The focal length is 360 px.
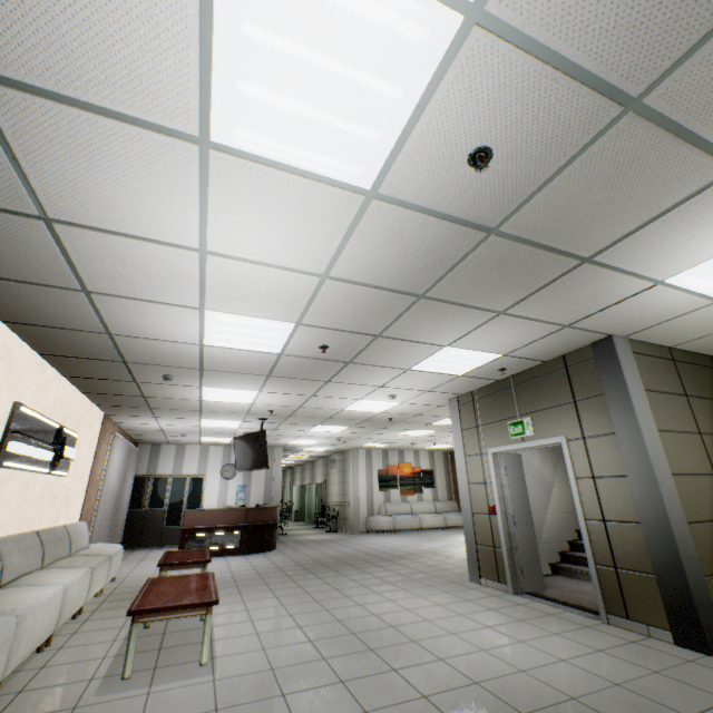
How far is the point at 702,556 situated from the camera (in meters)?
3.79

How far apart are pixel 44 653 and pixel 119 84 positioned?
5298 millimetres

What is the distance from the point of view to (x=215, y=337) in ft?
14.1

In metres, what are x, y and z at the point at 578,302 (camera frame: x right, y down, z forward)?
(2.31, -0.56, 3.71)

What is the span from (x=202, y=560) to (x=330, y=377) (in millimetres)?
3656

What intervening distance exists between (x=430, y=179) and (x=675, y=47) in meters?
1.17

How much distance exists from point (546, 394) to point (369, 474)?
11.1 m

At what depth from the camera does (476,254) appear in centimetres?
292

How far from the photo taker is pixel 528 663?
3.27 metres

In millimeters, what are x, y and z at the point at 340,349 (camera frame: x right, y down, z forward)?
(-216, -97, 4762)

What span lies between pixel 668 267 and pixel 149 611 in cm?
566

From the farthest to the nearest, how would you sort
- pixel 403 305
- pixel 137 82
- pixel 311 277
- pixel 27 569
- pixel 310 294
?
pixel 27 569, pixel 403 305, pixel 310 294, pixel 311 277, pixel 137 82

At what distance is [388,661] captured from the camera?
133 inches

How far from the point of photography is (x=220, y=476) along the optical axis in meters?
13.0

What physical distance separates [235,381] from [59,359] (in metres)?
2.35

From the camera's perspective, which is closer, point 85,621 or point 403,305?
point 403,305

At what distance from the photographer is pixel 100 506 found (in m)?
8.24

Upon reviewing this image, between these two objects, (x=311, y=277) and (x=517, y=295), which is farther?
(x=517, y=295)

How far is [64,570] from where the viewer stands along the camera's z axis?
182 inches

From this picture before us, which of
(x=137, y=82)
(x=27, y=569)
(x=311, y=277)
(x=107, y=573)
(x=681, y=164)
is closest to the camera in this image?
(x=137, y=82)

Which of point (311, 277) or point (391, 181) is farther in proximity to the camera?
point (311, 277)

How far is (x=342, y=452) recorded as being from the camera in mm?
16312

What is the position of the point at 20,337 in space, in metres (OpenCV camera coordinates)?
(-3.95, -0.23, 4.19)
